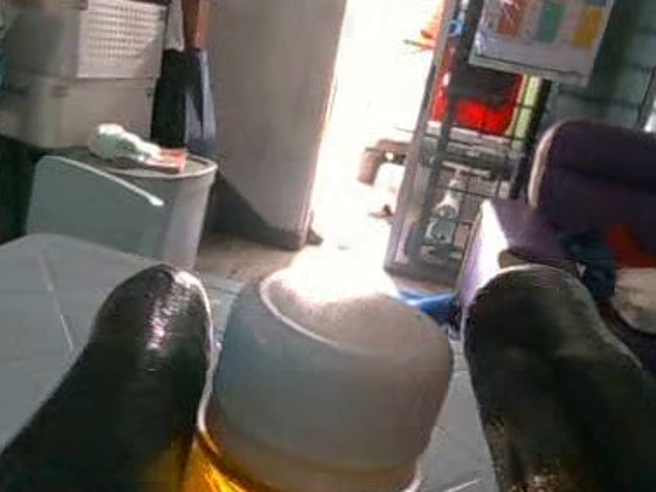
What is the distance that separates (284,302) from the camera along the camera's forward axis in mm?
86

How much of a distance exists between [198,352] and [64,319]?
450mm

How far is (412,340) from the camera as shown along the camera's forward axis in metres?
0.085

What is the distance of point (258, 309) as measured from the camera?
0.279 ft

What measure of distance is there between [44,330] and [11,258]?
14.2cm

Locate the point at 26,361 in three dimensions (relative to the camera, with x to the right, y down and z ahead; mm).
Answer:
(-192, 73, 429)

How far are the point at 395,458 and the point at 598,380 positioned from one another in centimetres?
2.5

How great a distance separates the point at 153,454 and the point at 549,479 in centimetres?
4.0

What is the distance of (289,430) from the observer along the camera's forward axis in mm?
79

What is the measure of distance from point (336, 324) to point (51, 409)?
34mm

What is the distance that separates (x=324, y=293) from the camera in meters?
0.090

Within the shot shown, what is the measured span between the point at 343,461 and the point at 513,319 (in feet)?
0.090

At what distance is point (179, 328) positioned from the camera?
8.2 cm

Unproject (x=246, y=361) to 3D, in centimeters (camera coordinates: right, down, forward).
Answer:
(-1.0, 1.4, 8.1)

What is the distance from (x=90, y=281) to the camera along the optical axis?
57.0cm

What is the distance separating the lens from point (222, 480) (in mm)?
82

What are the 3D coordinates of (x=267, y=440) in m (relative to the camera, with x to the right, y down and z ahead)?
(-0.007, 0.023, 0.080)

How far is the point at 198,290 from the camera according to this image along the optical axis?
0.095m
